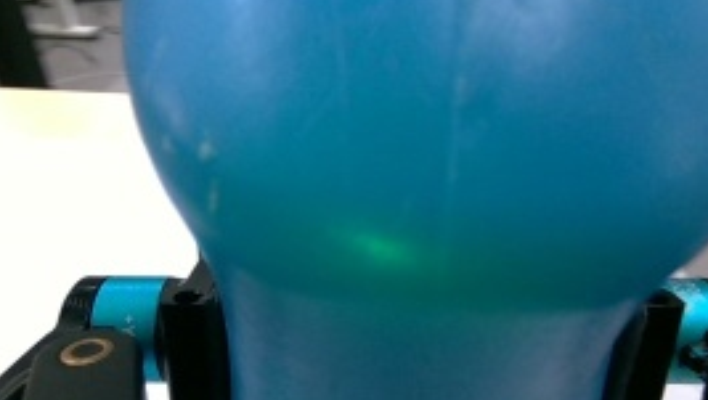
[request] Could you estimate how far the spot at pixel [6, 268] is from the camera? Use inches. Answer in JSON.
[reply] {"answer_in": 12.3}
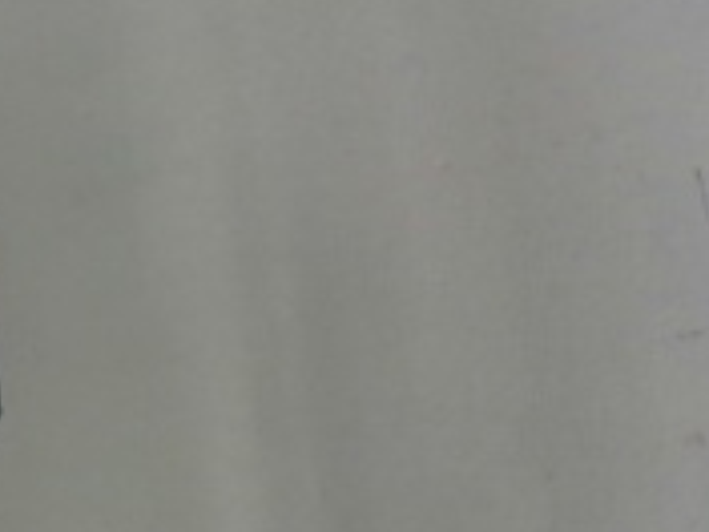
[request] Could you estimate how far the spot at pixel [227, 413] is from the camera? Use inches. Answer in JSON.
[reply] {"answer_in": 9.1}
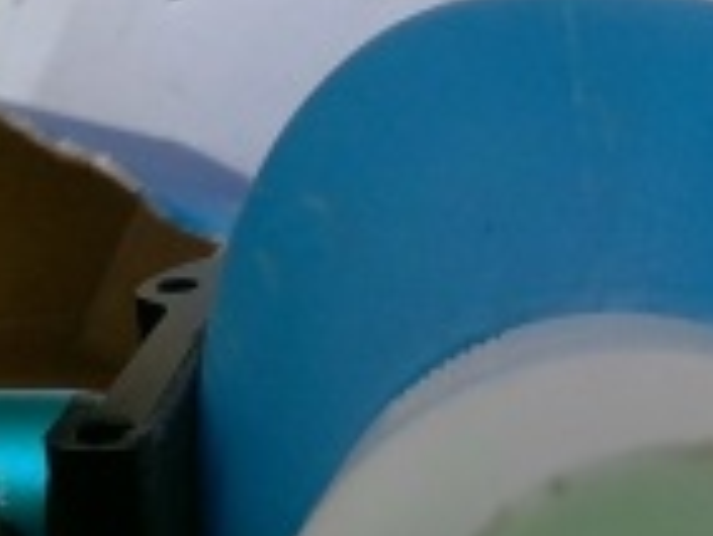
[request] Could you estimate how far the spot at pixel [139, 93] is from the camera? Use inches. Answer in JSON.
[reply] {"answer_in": 18.4}
